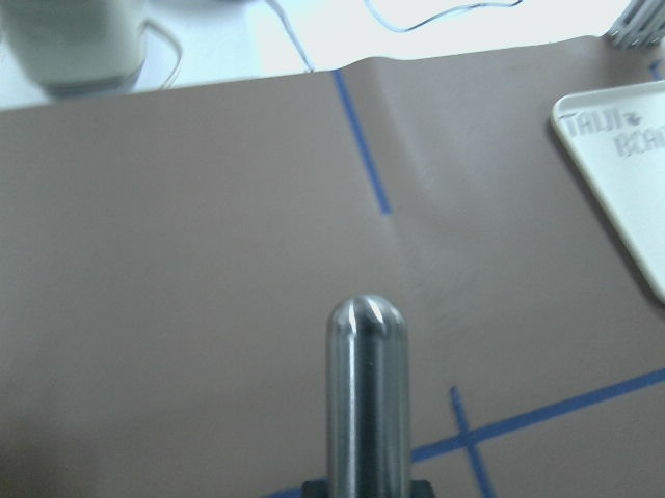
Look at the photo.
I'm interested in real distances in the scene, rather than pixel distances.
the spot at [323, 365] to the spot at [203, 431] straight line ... 4.0 in
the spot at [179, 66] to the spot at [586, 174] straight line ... 20.7 in
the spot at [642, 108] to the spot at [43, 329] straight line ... 26.0 in
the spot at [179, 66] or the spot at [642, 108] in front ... the spot at [642, 108]
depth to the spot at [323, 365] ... 15.0 in
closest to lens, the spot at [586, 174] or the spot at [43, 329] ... the spot at [43, 329]
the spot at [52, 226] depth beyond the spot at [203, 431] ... 2.4 in
